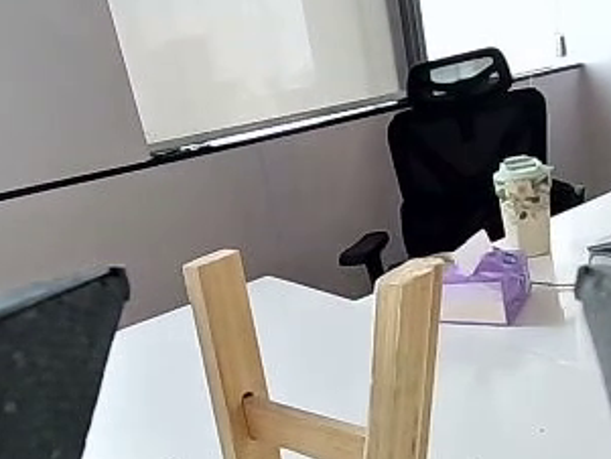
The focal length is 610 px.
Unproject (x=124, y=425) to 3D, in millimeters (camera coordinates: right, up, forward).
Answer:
(-198, -218, 703)

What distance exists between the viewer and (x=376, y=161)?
1.953 metres

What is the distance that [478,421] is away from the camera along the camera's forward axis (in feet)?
1.806

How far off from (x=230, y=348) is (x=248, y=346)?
0.036ft

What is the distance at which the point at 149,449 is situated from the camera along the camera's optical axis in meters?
0.640

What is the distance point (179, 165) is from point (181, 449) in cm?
112.3

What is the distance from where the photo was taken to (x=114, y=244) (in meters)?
1.589

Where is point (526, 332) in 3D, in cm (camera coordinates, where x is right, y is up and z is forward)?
(26.0, -12.1, 70.0)

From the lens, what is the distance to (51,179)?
1542 mm

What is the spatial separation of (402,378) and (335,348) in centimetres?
51.7

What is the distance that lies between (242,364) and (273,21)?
172.0cm

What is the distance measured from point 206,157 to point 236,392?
1.390 meters

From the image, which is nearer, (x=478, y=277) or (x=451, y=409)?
(x=451, y=409)

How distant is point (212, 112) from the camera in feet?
6.020

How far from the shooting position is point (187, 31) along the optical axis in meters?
1.786

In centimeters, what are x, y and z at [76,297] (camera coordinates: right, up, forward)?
(-3.2, -1.0, 8.9)

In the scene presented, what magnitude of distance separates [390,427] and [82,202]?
4.622 ft

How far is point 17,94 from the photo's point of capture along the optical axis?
1496mm

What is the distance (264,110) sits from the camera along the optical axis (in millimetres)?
1918
